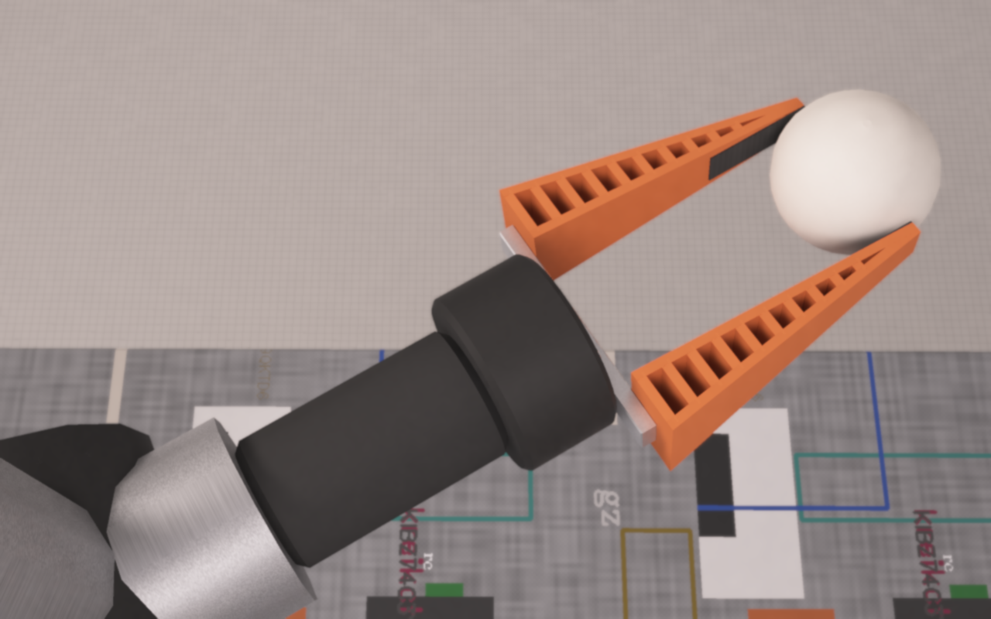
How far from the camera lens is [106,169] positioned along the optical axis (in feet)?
4.723

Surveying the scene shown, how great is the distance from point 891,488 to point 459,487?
22.8 centimetres

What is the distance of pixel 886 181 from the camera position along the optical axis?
409mm

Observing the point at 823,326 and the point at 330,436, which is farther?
the point at 823,326

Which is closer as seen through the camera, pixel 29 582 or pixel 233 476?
pixel 29 582

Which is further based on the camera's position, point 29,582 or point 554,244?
point 554,244

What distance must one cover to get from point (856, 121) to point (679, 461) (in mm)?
125

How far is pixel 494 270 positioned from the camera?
40.6 cm

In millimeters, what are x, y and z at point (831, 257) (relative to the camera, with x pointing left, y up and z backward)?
(-371, 58, -1401)

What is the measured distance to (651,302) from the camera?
54.30 inches

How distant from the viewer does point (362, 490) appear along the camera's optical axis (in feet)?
1.256

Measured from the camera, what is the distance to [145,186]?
143.1cm

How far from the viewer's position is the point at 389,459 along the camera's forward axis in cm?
38.4

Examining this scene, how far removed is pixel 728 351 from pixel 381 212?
1053mm

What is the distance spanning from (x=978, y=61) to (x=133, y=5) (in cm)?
101.0

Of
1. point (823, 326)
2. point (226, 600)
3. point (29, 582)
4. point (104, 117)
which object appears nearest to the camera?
point (29, 582)

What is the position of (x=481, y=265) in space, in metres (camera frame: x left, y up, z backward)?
(0.016, 0.049, -1.396)

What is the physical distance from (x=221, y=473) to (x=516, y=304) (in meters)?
0.101

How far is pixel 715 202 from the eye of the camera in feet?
4.680

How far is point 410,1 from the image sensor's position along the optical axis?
1.529m

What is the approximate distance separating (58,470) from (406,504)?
0.340 feet

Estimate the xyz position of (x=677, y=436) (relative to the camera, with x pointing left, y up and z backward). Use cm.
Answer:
(-5.6, -3.9, -38.8)

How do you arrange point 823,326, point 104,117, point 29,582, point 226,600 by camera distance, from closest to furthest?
point 29,582
point 226,600
point 823,326
point 104,117
